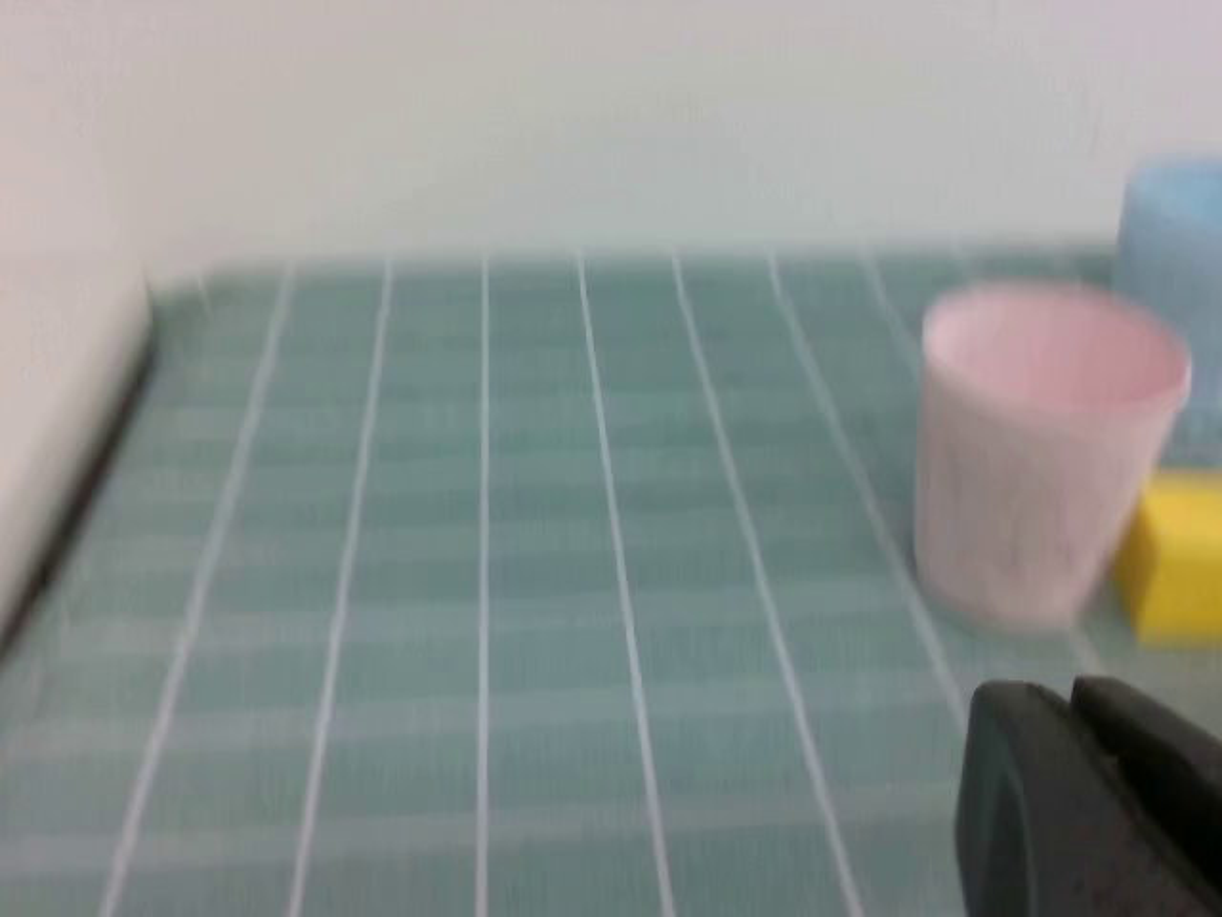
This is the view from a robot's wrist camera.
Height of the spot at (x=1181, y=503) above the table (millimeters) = 37
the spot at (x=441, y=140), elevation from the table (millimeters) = 49
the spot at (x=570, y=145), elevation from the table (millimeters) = 45
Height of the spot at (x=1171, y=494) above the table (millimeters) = 38
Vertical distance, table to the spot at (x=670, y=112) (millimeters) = 61
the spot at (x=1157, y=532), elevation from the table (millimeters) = 30
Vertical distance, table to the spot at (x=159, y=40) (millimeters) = 99
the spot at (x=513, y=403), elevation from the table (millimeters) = 0
